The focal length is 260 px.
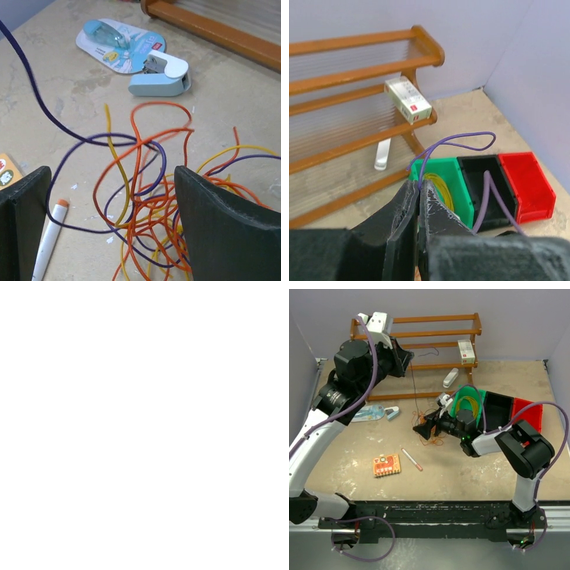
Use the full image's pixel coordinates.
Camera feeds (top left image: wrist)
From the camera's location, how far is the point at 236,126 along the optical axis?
0.255 m

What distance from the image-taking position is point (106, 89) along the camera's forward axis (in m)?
0.332

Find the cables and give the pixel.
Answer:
(148, 222)

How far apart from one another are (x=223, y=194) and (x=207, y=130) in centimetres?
16.6

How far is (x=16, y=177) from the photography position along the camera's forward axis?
285 mm

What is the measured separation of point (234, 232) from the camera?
7.8 centimetres

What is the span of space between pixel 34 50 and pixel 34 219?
40.8 centimetres

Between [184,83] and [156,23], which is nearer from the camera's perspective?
[184,83]

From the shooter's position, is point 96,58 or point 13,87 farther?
point 13,87

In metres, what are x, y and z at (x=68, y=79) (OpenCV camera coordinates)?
(-0.107, -0.090, 0.367)

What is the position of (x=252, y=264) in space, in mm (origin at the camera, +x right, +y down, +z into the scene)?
(29, 32, 68)

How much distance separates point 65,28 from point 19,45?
3.63 inches

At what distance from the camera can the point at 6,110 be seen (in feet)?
1.222

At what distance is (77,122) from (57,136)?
32mm

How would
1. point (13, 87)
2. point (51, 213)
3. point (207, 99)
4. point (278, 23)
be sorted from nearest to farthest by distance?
point (51, 213) < point (207, 99) < point (278, 23) < point (13, 87)

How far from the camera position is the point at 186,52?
325mm

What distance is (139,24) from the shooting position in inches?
15.14

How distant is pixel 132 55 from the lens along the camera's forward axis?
0.350m
